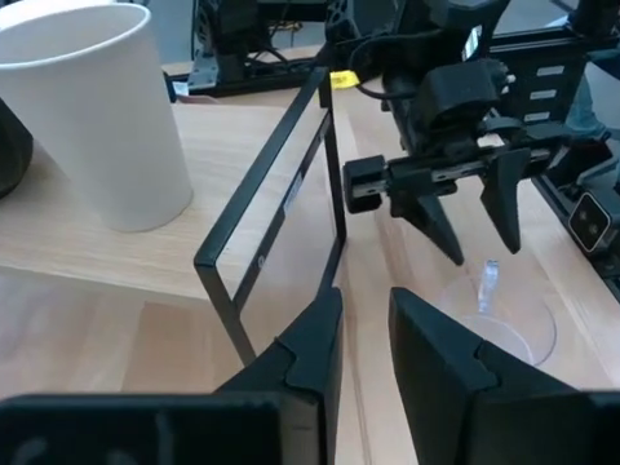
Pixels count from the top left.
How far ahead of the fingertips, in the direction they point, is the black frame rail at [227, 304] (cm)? 8.3 centimeters
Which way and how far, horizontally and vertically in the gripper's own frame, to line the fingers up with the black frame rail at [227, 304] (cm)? 5.9 centimeters to the left / 4.5 centimeters down
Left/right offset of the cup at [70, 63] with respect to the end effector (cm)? 11.6 centimeters to the left
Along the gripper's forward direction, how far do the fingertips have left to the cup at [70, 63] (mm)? 87 millimeters
